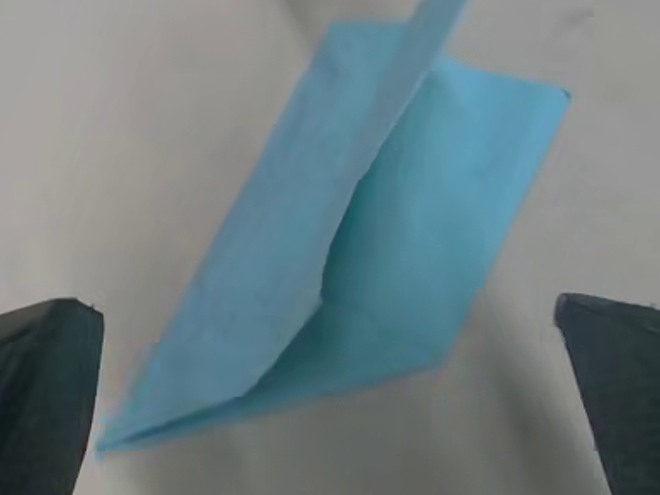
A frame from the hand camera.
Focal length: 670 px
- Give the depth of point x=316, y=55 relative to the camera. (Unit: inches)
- 7.7 inches.
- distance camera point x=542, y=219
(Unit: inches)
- 6.4 inches.
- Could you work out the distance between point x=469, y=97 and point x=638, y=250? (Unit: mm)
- 55 millimeters.
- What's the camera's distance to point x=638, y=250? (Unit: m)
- 0.155 meters.
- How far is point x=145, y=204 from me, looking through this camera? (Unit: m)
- 0.201 meters.
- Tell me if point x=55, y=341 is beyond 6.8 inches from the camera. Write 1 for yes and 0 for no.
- 0
